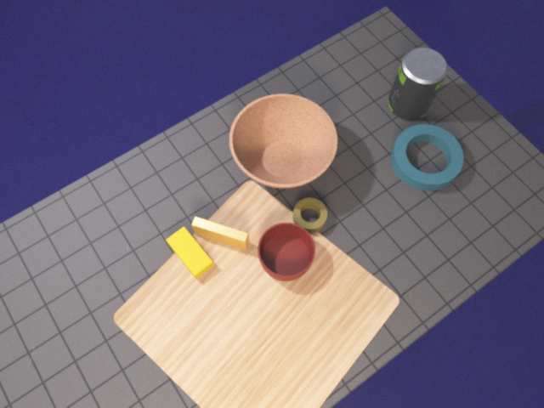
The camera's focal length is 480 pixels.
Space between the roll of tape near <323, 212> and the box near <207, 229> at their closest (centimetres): 8cm
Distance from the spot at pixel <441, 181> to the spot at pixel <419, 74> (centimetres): 18cm
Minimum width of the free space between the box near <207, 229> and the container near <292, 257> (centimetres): 2cm
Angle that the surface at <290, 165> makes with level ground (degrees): 0 deg
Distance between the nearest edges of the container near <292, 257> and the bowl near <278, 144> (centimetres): 5cm
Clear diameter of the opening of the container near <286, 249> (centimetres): 8cm
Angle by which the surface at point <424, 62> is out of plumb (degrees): 90 deg
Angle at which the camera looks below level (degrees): 66 deg
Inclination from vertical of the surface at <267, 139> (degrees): 45 deg
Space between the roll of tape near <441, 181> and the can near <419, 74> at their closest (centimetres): 2cm
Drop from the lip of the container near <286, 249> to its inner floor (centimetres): 3cm
